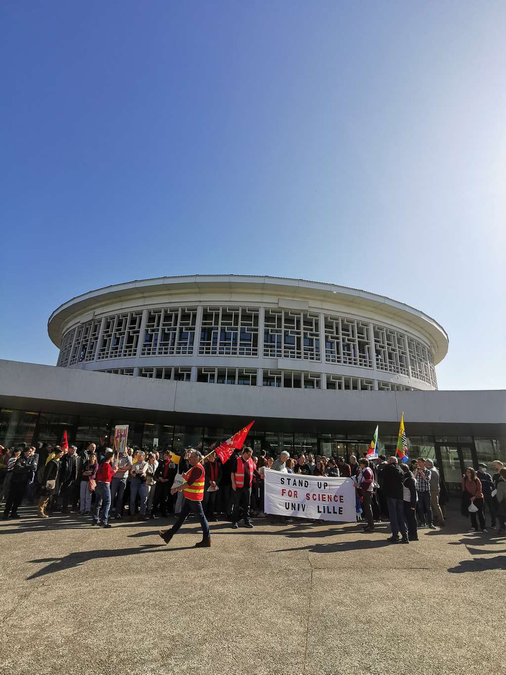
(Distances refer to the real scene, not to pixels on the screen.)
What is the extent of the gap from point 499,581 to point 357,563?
2.15 metres

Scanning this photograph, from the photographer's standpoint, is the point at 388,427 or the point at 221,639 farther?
the point at 388,427

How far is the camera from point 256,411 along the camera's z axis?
1652cm

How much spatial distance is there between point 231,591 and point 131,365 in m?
20.3

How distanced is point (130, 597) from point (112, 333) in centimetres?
2295

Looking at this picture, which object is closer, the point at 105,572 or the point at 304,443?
the point at 105,572

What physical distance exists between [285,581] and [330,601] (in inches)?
34.2

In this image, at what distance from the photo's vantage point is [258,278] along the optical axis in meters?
24.4

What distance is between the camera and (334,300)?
2577cm

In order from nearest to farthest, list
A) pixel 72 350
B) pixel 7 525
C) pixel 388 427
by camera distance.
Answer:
pixel 7 525
pixel 388 427
pixel 72 350

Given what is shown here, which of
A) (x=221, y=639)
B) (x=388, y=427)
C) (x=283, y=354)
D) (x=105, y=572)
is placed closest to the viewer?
(x=221, y=639)

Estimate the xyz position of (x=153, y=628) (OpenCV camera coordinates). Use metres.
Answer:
(-1.04, 3.04, 3.80)

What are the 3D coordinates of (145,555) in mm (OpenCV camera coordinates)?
(-1878, 3809, 6359)

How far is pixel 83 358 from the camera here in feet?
88.6

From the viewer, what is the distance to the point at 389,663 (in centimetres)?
334

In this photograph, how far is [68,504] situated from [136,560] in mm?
7968

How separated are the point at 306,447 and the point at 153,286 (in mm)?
14457

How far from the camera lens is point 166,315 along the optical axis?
25.6 metres

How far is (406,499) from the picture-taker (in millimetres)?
8648

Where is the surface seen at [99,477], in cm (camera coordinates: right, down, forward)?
(-365, 333, 866)

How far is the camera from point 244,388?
55.1 ft

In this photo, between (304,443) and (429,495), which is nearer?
(429,495)

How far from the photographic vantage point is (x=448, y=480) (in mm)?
19484
